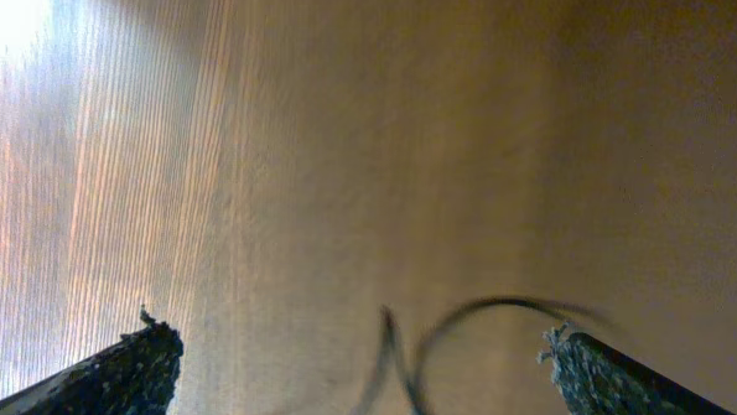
Query: Compute the norm of the vector from pixel (x=141, y=55) to pixel (x=349, y=136). I need it in centimetres. Just the number.
Result: 13.7
Query: What's the depth of pixel (x=285, y=191) in this frame (centimetres)? Just the number.
Result: 25.5
Query: How far away from the viewer does pixel (x=117, y=193) sit (centimetres)? Just the number.
Result: 25.4
Query: How far are pixel (x=117, y=193) and pixel (x=586, y=229) from each other (centimetres)? Just the number.
Result: 30.1
Query: More than 10cm between the camera and pixel (x=349, y=136)? Write 1 for yes and 0 for no.
Result: 1
